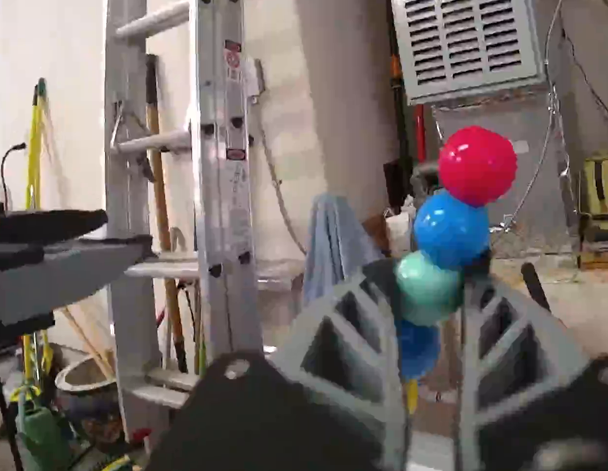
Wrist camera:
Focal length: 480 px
Checking the point at column 268, row 153 against the point at column 224, row 146, the one with less depth is the point at column 224, row 146.
Measured from the camera, the point at column 155, row 393 is 1.29 m away.
The picture puts the point at column 308, row 52 at a depth of 1.31 m.
The picture puts the point at column 445, row 112 at a depth of 1.29 m.
Looking through the camera, the point at column 604, row 211 is about 1.15 m away.
